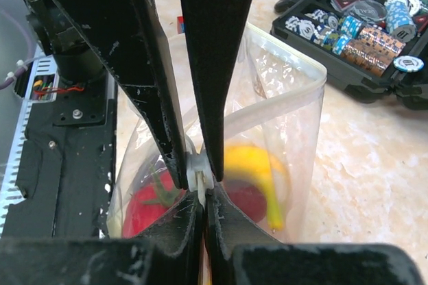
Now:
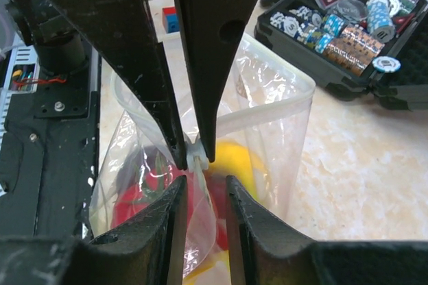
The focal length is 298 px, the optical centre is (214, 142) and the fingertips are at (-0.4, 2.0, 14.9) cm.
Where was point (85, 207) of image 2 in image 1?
[102, 214]
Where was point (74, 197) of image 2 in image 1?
[91, 203]
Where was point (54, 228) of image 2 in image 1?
[71, 234]
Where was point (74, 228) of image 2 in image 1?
[91, 234]
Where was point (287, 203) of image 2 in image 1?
[304, 206]
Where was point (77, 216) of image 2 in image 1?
[94, 223]
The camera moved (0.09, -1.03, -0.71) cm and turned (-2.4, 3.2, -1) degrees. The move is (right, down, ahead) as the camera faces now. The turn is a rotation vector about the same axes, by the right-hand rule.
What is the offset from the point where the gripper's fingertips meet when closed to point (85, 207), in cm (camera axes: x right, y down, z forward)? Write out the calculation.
In image 1: (102, 214)
Lens distortion: small
Corrected for the turn = (102, 214) rotated by (2.4, -3.2, 1) degrees = (83, 200)
Disparity in y = 200 - 207 = -7 px, too small to triangulate
Depth by eye ~ 35.1 cm
Right of the camera ~ -15.4 cm
Down from the camera ~ 7.8 cm
From the fingertips = (right, down, depth) - fingertips = (-15.4, 7.8, 35.1) - (-0.4, 2.0, 14.9) = (-15.0, 5.8, 20.2) cm
Between the fingers? no
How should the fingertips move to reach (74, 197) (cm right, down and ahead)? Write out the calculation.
In image 1: (91, 203)
Lens distortion: small
Corrected for the turn = (91, 203) rotated by (2.4, -3.2, 1) degrees = (71, 189)
Disparity in y = 189 - 197 = -8 px, too small to triangulate
Depth by eye ~ 35.6 cm
Right of the camera ~ -16.9 cm
Down from the camera ~ 6.6 cm
From the fingertips = (right, down, depth) - fingertips = (-16.9, 6.6, 35.6) - (-0.4, 2.0, 14.9) = (-16.5, 4.6, 20.7) cm
Between the fingers? no
